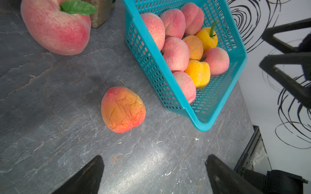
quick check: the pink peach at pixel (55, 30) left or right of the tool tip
Left
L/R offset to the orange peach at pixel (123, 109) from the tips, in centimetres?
Left: 4.6 centimetres
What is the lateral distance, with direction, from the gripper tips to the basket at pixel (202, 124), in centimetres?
Right: 8.0 centimetres
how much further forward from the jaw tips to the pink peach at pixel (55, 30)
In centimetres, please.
9.0 centimetres
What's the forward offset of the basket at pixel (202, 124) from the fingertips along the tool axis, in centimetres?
8.2 centimetres
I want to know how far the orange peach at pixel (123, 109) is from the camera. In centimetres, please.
15.9 centimetres
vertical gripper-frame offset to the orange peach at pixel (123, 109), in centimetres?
Up: 0.2 centimetres
